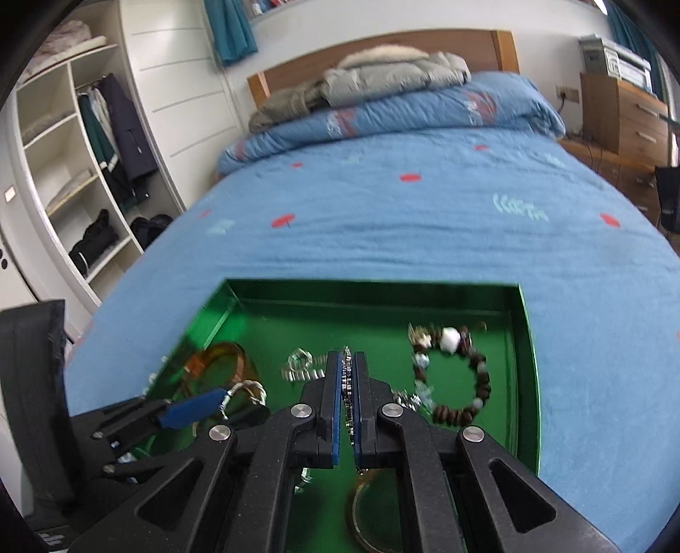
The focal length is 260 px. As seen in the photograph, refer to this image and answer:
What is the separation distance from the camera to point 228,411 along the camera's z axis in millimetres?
177

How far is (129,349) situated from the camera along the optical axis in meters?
0.289

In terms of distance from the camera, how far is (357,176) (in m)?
0.529

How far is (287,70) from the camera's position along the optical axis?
1.113m

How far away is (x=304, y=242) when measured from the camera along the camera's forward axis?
1.192ft

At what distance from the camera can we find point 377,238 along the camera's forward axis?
1.083 feet

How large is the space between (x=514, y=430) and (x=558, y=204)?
377 mm

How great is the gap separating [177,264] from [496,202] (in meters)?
0.589

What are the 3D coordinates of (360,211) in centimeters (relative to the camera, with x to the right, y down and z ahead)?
(2.2, -12.3, 39.6)

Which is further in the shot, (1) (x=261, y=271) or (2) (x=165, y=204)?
(2) (x=165, y=204)

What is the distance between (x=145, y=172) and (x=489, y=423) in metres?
1.534

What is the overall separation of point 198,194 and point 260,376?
144.2 centimetres

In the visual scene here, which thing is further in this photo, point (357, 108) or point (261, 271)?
point (357, 108)

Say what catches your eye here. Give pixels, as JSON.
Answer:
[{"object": "dark beaded chain", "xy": [348, 391]}]

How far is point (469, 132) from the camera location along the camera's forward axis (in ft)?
2.345

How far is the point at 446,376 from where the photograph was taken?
6.81 inches

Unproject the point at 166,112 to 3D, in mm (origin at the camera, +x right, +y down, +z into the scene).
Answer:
(-974, -960, 916)

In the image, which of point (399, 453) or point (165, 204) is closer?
point (399, 453)
